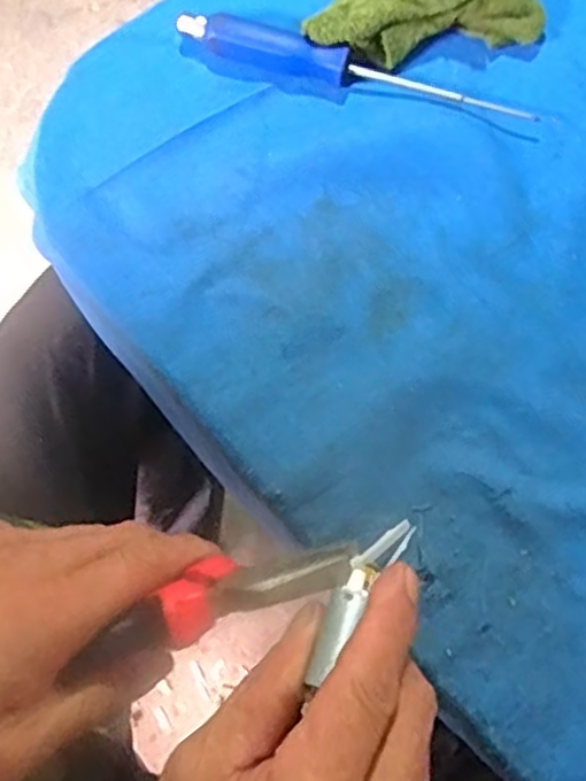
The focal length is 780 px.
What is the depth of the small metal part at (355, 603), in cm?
26.9
